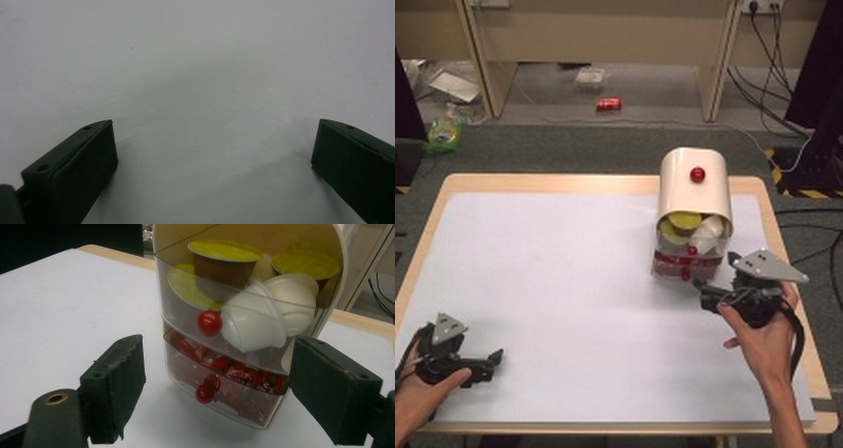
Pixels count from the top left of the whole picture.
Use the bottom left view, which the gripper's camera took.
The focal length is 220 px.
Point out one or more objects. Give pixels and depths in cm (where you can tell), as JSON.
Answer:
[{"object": "red knob", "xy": [209, 322], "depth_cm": 14.1}, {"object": "drawer box", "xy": [308, 240]}]

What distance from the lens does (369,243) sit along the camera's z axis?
1263 millimetres

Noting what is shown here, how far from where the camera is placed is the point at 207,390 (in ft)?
0.651

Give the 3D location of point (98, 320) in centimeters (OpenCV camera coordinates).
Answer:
(-16.2, -2.6, 36.0)

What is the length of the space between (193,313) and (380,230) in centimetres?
154.7

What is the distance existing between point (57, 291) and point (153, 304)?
0.633 feet

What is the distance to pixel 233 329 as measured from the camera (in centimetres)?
15.1

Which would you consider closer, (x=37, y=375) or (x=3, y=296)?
(x=37, y=375)

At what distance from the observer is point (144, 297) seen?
0.414 metres

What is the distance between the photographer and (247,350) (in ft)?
0.504

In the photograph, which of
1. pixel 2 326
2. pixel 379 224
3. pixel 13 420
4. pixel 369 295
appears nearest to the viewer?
pixel 13 420

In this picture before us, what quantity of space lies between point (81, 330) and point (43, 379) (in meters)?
0.094

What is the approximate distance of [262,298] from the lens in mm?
143

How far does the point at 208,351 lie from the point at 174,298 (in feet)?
0.188

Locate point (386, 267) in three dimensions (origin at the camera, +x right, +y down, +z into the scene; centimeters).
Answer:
(110.1, -39.8, 129.1)

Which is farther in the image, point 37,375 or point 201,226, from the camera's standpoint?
point 37,375

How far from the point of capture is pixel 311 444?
227 mm

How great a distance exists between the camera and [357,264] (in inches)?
53.24
